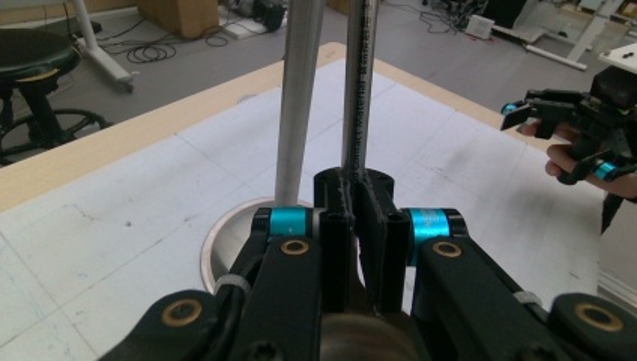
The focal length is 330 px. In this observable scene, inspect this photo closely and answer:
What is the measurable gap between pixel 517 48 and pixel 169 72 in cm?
309.7

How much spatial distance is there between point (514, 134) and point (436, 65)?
2.16m

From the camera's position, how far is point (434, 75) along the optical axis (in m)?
2.34

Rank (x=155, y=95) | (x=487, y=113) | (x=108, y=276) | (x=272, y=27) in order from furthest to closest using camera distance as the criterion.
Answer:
1. (x=272, y=27)
2. (x=155, y=95)
3. (x=487, y=113)
4. (x=108, y=276)

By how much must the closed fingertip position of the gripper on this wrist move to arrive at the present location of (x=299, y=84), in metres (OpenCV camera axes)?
(-0.021, -0.064, 0.078)

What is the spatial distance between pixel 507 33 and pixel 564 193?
3.41 metres

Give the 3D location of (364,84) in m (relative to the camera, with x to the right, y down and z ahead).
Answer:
(0.014, -0.029, 0.099)

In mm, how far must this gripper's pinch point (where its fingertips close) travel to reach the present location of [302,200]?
264

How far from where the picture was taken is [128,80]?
1.59m

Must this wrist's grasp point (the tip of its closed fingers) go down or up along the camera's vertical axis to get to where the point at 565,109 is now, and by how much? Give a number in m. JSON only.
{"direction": "up", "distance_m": 0.088}

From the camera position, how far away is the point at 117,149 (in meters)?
0.40

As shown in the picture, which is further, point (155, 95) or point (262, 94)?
point (155, 95)

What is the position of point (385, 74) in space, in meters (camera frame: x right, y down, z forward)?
(0.140, -0.224, 0.687)

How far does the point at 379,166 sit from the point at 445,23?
3505 millimetres

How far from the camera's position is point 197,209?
13.67 inches

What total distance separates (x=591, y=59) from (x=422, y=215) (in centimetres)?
416.8

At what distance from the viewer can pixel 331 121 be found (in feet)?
1.67

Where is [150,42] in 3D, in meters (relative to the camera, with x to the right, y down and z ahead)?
(-1.037, -0.852, 2.003)

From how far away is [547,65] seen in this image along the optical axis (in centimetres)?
288.1

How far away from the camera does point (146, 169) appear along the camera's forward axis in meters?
0.38

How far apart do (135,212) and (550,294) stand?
1.437 ft

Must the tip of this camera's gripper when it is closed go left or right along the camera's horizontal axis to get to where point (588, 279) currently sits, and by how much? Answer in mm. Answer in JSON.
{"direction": "right", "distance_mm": 291}

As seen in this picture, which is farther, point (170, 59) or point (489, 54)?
point (489, 54)

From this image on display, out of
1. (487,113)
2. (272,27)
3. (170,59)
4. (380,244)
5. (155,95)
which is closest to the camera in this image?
(380,244)

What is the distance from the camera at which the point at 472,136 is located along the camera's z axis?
21.26 inches

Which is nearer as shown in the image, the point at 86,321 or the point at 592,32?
the point at 86,321

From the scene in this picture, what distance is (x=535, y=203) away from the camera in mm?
440
